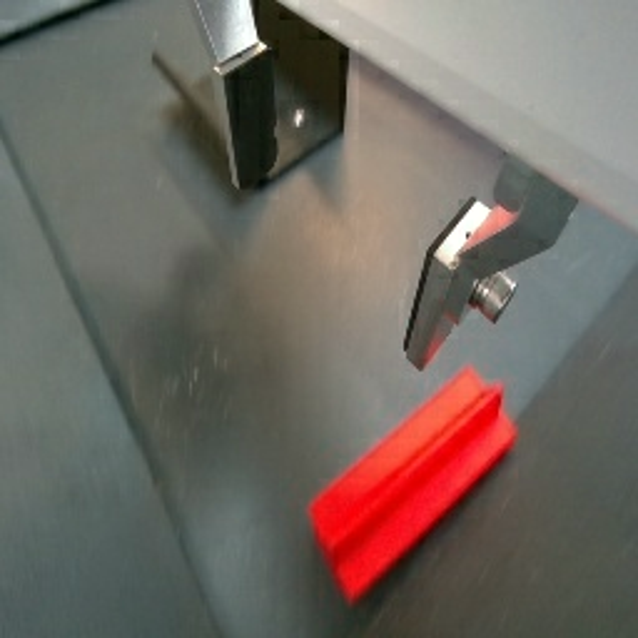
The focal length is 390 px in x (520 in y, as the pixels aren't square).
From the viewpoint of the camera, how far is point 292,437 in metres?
0.212

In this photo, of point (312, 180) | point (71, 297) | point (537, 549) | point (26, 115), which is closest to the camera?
point (537, 549)

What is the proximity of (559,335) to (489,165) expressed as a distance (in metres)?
0.121

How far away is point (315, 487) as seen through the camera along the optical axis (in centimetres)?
20.1

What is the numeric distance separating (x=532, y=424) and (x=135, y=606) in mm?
194

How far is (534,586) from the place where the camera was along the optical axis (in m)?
0.138

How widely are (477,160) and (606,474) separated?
0.212m

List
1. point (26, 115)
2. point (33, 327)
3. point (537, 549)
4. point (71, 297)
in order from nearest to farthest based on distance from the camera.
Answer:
point (537, 549) < point (33, 327) < point (71, 297) < point (26, 115)

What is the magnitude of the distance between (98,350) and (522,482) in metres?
0.238

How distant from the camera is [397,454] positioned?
7.29 inches

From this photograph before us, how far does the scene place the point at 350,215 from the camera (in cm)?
28.5

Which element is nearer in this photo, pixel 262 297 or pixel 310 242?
pixel 262 297

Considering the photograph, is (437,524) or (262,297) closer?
(437,524)

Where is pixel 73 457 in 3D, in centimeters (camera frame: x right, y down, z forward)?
(-10.7, 4.7, 17.4)

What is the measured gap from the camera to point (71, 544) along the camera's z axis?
0.494 ft

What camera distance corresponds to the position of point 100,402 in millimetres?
202

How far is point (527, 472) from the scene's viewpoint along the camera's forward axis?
0.178m

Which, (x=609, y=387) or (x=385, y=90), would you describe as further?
(x=385, y=90)

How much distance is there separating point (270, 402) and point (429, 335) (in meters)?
0.121

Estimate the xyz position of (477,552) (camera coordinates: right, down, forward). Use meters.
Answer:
(0.069, 0.073, 0.162)

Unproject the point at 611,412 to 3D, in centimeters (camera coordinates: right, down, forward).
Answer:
(13.9, 3.2, 17.8)

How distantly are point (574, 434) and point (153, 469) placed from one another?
0.208 metres

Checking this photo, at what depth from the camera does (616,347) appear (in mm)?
209
